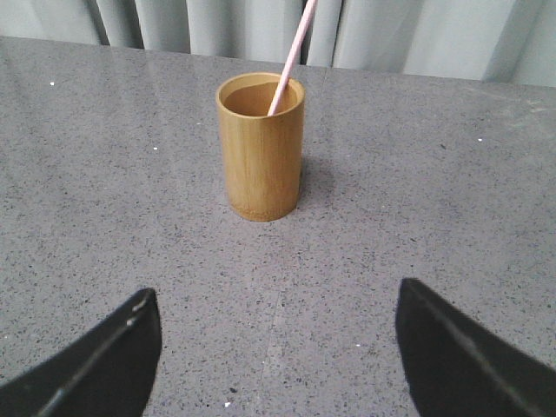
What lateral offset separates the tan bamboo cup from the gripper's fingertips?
That's 0.017 m left.
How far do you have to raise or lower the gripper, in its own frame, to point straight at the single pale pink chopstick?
Move 0.058 m up.
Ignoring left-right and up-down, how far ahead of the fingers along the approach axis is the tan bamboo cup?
I'd say 0.270 m.
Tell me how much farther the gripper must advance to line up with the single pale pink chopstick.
0.323 m or so.
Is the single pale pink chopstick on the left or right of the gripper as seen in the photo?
Right, as far as I can tell.
